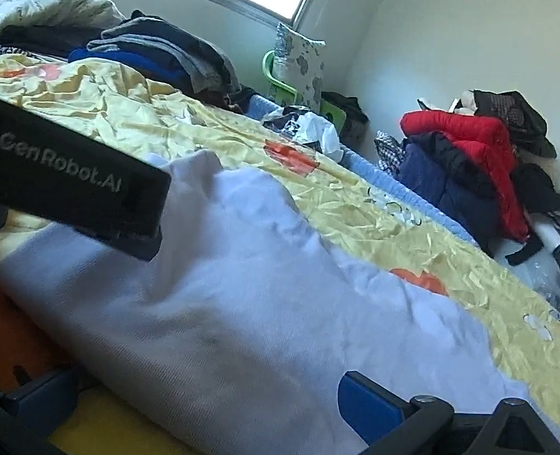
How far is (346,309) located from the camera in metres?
0.257

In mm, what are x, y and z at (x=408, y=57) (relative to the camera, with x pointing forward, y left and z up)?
(2457, -875, 1125)

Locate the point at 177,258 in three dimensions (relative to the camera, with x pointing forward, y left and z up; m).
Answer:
(0.211, 0.054, -0.016)

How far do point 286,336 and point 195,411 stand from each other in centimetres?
6.3

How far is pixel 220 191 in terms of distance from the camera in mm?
313

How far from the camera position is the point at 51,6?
839 mm

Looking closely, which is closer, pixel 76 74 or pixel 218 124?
pixel 76 74

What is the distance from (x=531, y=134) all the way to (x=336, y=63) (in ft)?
5.201

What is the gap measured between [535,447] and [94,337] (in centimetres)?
14.6

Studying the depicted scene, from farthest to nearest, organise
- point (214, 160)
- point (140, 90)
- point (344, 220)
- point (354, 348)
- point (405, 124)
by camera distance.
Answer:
point (405, 124), point (140, 90), point (344, 220), point (214, 160), point (354, 348)

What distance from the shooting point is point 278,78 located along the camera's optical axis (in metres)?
2.115

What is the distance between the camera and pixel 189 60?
67.6 centimetres

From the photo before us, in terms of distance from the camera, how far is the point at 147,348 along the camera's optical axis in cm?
14.8

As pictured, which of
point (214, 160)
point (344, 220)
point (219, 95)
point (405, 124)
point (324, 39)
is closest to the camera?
point (214, 160)

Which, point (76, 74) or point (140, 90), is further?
point (140, 90)

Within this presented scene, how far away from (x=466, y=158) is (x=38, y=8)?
1.448 meters

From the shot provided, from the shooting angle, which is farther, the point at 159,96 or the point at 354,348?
the point at 159,96

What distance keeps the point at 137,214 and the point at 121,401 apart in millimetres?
78

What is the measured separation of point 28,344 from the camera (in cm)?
13.3

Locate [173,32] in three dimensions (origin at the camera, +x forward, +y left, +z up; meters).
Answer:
(0.695, 0.186, 0.376)

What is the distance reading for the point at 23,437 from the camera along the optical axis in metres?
0.058

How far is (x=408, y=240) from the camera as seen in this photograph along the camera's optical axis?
1.725ft

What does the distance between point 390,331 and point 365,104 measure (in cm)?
263.7
